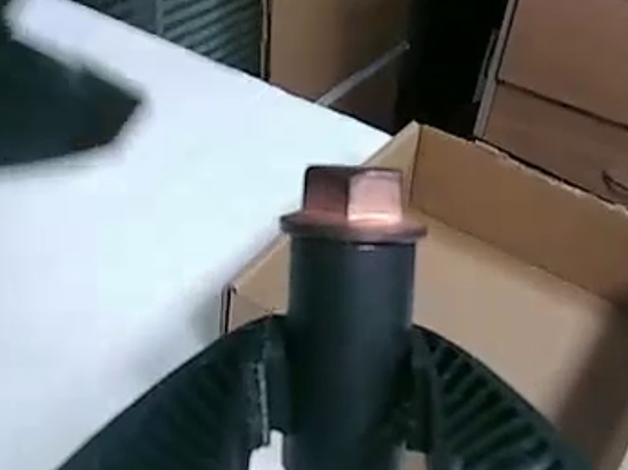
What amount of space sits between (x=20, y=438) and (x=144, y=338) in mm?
63

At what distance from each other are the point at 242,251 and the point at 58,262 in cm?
8.3

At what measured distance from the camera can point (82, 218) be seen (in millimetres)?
406

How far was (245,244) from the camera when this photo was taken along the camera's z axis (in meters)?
0.404

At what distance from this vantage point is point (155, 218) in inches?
16.22

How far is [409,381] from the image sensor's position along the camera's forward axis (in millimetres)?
129

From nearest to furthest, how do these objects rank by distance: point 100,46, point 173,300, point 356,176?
point 356,176, point 173,300, point 100,46

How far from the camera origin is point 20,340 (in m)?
0.343

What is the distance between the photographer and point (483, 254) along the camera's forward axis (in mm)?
412

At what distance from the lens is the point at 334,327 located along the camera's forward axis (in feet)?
0.409

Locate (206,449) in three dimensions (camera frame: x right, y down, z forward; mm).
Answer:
(-13, 26, 102)

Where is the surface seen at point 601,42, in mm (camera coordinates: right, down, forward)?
(414, -277, 1150)

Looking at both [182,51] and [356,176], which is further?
[182,51]

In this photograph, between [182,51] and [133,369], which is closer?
[133,369]

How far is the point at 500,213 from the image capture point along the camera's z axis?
1.324 feet

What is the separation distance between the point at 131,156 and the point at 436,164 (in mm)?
165

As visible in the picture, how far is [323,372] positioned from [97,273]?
0.271 meters

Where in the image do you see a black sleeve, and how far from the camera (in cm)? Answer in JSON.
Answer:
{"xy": [349, 332], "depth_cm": 12.5}
